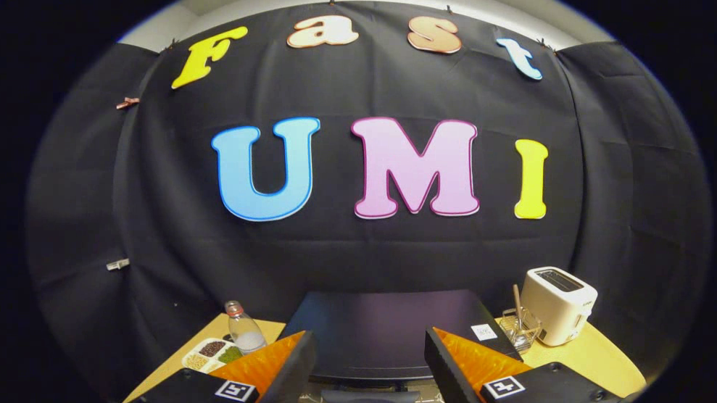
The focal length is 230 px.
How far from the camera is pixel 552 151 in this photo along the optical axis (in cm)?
60.2

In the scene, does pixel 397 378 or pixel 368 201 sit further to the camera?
pixel 368 201

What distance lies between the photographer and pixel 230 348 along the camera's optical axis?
39.6cm

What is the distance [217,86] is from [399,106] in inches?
23.94

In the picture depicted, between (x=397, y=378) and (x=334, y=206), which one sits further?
(x=334, y=206)

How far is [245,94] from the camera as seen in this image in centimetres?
58.9

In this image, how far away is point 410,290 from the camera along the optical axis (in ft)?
2.032

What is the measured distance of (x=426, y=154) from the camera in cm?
60.1

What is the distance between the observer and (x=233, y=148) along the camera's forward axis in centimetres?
60.0

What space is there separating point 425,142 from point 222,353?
0.823m

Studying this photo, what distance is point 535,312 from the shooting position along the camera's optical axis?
0.408 m

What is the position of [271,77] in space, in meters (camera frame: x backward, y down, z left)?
(-0.587, -0.453, 0.274)

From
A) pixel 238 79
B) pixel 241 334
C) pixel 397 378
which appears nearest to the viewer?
pixel 397 378

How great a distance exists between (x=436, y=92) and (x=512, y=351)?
72.5 cm

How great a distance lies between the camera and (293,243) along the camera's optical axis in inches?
24.22

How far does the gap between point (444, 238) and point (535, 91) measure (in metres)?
0.760

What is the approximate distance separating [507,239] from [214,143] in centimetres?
97.2

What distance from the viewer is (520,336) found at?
0.368 metres

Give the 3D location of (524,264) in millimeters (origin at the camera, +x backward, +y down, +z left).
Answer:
(-618, 231, -565)

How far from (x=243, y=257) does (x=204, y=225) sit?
0.591 feet

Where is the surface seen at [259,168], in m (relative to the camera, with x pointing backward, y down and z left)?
(-0.607, -0.112, 0.277)

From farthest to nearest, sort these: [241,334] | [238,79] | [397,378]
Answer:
[238,79] > [241,334] > [397,378]
